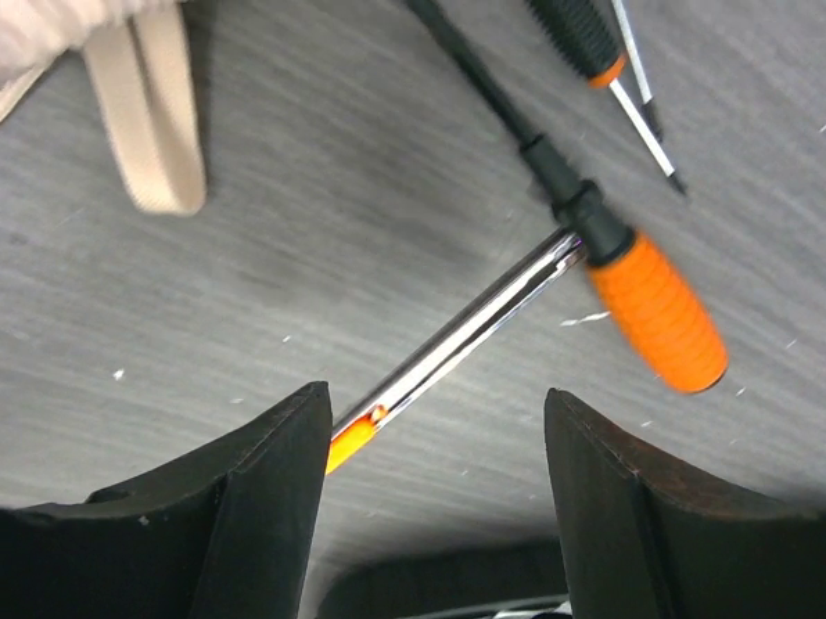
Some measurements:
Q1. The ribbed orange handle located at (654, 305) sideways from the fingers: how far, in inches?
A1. right: 2.7 inches

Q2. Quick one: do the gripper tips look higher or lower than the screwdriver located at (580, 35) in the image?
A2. lower

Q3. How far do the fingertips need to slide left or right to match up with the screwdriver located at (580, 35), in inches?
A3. right: 1.5 inches

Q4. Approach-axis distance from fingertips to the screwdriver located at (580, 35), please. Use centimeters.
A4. 6.6 centimeters

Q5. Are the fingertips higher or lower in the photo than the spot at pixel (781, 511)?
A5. higher

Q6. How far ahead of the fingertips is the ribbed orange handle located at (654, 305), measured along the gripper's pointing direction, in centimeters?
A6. 3.3 centimeters

